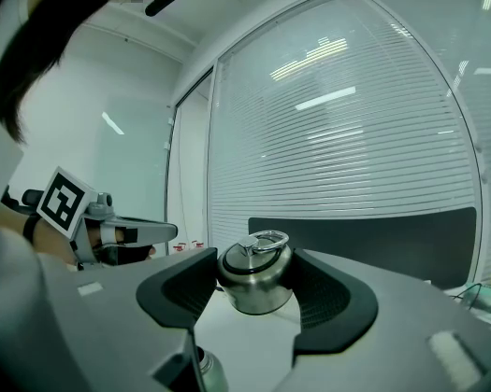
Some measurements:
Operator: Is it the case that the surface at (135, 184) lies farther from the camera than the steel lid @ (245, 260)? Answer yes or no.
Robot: yes
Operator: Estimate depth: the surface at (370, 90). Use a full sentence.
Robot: By my estimate, the surface at (370, 90) is 28.8 centimeters from the camera.
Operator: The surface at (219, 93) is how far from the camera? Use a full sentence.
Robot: In this image, the depth of the surface at (219, 93) is roughly 87.5 centimeters.
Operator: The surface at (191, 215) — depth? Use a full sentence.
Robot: Seen from the camera, the surface at (191, 215) lies at a depth of 187.9 centimeters.
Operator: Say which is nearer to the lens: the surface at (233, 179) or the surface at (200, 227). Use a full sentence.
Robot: Of the surface at (233, 179) and the surface at (200, 227), the lower depth value goes to the surface at (233, 179).
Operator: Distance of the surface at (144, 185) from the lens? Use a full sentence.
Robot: The camera is separated from the surface at (144, 185) by 136.2 centimeters.
